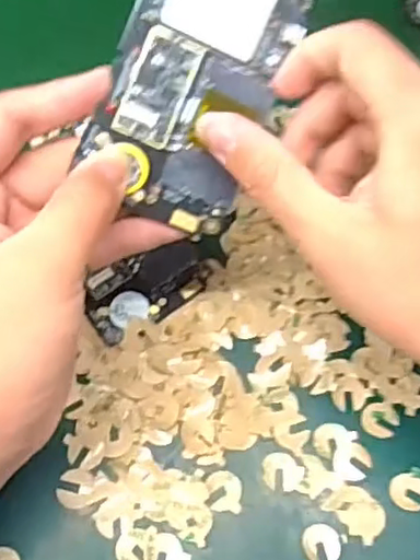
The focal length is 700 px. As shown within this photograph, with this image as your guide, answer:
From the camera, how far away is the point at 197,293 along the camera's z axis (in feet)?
1.197

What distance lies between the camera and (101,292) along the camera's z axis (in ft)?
1.184

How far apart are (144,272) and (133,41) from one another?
127 mm

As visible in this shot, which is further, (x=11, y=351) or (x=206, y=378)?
(x=206, y=378)

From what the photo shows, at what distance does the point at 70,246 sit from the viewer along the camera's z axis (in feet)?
0.798

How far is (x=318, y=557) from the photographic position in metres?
0.321

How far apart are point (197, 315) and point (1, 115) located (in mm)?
146

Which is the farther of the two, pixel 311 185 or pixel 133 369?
pixel 133 369

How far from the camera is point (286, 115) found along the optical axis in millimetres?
297

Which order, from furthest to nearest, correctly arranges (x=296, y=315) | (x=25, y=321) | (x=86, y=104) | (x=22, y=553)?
(x=296, y=315) → (x=22, y=553) → (x=86, y=104) → (x=25, y=321)

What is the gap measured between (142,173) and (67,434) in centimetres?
13.6

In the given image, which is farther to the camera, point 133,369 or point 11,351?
point 133,369

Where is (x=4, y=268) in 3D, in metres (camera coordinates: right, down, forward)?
(-0.069, -0.004, 0.239)

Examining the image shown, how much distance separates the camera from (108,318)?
35.7cm

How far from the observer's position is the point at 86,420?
341 millimetres

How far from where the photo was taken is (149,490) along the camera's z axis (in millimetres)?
330

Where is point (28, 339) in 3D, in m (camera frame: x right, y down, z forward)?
(-0.060, 0.020, 0.236)

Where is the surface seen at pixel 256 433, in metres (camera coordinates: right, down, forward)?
(0.023, 0.074, 0.340)

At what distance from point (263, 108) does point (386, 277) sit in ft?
0.307

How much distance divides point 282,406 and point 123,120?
159mm

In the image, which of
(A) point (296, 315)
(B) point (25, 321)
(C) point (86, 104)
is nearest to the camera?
(B) point (25, 321)

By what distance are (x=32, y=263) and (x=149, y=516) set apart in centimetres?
14.7

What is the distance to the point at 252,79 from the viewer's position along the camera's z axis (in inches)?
11.42
